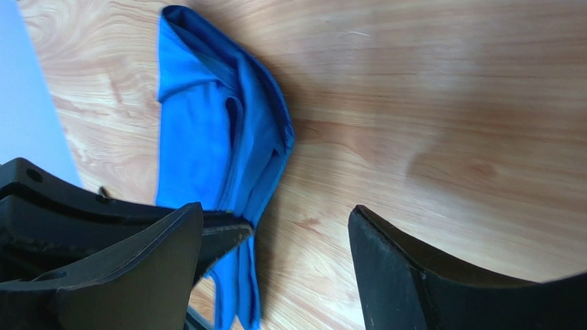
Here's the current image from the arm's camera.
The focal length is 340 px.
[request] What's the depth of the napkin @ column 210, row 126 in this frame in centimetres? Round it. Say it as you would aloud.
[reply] twenty-four centimetres
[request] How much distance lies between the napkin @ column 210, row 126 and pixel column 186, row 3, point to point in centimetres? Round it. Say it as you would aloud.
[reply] nine centimetres
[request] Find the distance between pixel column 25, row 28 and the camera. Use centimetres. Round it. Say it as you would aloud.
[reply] fifty-five centimetres
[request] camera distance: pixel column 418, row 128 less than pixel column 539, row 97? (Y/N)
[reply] N
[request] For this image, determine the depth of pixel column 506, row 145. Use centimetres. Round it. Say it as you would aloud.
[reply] thirteen centimetres
